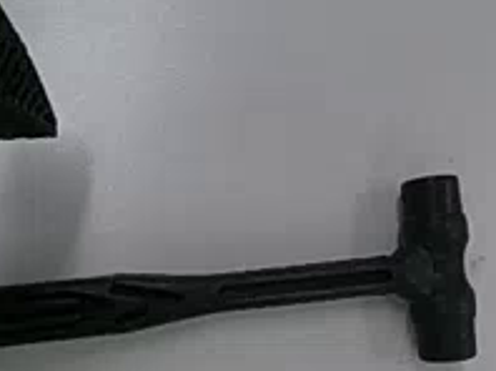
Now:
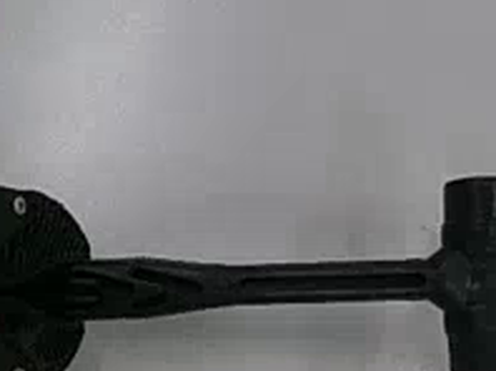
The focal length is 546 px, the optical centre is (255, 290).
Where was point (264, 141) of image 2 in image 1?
[266, 130]
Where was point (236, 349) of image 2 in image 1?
[233, 354]
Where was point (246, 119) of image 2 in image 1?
[248, 105]
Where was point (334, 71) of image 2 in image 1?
[344, 53]
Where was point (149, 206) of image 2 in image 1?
[141, 200]
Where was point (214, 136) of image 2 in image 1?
[212, 124]
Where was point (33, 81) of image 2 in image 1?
hidden
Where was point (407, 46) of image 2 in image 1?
[424, 26]
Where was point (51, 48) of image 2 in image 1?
[35, 23]
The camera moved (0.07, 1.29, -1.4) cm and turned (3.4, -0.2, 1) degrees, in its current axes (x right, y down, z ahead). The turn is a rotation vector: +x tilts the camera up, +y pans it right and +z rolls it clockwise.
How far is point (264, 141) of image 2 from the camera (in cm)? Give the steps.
Same point in image 1: (266, 130)
Lens distortion: small
Corrected for the turn = (266, 130) rotated by (-3.4, 0.2, -1) degrees = (265, 164)
Parallax in y = 164 − 141 = 23 px
Pixels from centre = 164 − 290 = -126 px
Depth = (focal length × move down − pixels from centre × move ahead) / parallax = (546 × 1.29 − (-126) × (-1.4)) / 23 = (704.34 − 176.4) / 23 = 527.94 / 23 = 23.0 cm
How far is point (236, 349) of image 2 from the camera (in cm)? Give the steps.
Same point in image 1: (233, 354)
Lens distortion: small
Corrected for the turn = (233, 354) rotated by (-3.4, 0.2, -1) degrees = (236, 387)
Parallax in y = 387 − 349 = 38 px
Pixels from centre = 387 − 290 = 97 px
Depth = (focal length × move down − pixels from centre × move ahead) / parallax = (546 × 1.29 − 97 × (-1.4)) / 38 = (704.34 − (-135.8)) / 38 = 840.14 / 38 = 22.1 cm
